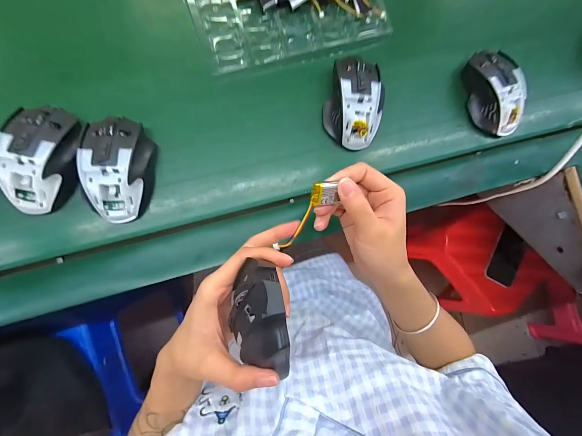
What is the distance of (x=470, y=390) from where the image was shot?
0.28 m

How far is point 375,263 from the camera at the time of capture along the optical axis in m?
0.25

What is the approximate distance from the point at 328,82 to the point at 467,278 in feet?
2.08

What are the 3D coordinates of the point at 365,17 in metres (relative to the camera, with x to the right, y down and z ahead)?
(0.101, -0.272, 0.375)

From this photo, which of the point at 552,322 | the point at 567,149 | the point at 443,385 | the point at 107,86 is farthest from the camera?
the point at 552,322

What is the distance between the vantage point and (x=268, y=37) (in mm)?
361

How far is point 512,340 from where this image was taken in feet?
4.19

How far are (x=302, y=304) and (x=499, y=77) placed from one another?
424 millimetres

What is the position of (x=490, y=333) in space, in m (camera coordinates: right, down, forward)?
(0.964, 0.557, 1.339)

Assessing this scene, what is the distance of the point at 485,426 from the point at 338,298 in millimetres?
282

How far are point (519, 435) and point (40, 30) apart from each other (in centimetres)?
83.2

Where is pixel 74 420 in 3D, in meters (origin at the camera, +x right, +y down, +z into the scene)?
(-0.344, 0.323, 0.442)

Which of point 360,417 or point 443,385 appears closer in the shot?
point 360,417

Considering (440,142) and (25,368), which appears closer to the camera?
(440,142)

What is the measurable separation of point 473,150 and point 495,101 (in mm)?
65

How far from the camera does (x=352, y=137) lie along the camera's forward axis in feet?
1.16

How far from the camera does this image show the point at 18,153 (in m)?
0.28

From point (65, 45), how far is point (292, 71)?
1.611ft

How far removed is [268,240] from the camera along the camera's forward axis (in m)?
0.25

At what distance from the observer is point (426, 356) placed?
0.36 m

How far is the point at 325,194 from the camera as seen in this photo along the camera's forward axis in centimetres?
22.9

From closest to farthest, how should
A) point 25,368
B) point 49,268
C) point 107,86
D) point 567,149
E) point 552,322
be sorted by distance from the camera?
point 49,268
point 567,149
point 25,368
point 107,86
point 552,322

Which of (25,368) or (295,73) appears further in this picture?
(25,368)
